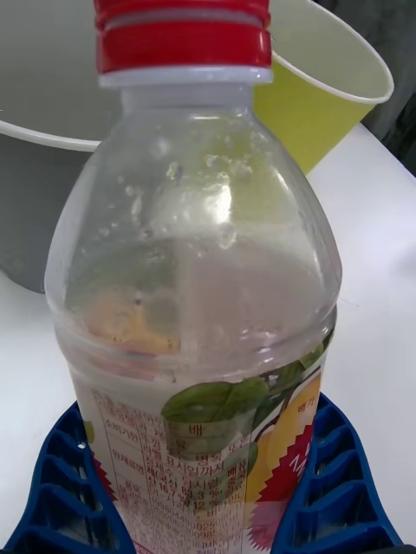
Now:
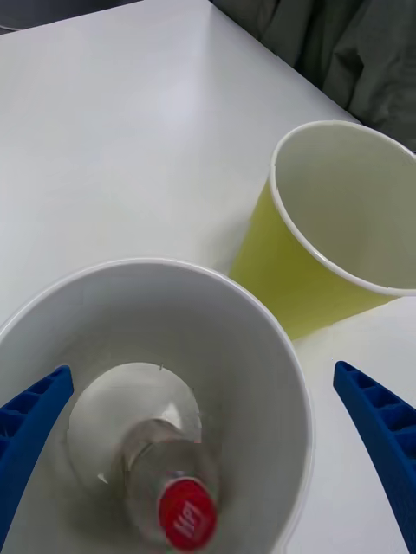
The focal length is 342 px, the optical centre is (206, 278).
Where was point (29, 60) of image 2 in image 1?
out of view
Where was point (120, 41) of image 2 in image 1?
out of view
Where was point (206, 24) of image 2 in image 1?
out of view
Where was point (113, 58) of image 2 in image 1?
out of view
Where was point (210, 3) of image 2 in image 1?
out of view
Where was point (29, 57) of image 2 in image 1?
out of view
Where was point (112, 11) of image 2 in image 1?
out of view
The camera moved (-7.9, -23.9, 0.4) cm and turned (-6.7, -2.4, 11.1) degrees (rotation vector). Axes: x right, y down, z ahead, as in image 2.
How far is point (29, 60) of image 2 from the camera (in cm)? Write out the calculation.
Match in image 1: out of view, so can't triangulate
Depth by eye ≈ 62.7 cm
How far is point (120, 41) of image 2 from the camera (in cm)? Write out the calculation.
Match in image 1: out of view, so can't triangulate
Depth by eye ≈ 70.5 cm
